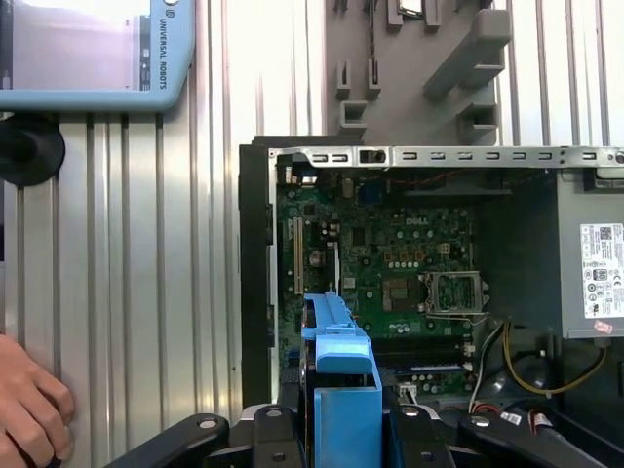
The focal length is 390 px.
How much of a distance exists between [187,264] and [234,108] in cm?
19.4

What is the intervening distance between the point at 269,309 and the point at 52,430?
11.73 inches

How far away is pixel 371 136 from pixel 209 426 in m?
0.411

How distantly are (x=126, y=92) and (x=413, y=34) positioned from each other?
1.132 ft

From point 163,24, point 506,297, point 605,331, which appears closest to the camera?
point 605,331

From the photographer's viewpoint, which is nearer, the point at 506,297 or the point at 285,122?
the point at 506,297

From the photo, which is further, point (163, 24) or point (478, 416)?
point (163, 24)

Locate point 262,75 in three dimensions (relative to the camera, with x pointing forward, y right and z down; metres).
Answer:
(0.468, -0.057, -0.198)

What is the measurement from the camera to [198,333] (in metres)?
0.453

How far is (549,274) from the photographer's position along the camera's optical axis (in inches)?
12.86

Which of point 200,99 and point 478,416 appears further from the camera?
point 200,99

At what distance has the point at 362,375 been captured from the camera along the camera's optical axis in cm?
12.8

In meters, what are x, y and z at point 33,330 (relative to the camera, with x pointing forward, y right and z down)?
(0.440, -0.318, 0.105)

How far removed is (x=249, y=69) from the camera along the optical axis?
467 millimetres

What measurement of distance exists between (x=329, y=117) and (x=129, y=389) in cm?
39.8

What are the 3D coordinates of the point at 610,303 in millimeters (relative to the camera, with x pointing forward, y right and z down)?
(314, 247, 54)

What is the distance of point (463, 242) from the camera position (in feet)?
1.484

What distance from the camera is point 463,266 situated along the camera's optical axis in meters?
0.450

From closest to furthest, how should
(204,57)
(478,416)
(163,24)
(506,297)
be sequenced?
(478,416)
(506,297)
(163,24)
(204,57)

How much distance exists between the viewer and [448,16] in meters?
0.474

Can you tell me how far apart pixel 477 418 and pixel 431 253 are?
0.351 m

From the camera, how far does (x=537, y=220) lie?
34.2 centimetres

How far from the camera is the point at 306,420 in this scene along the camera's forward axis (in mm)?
123
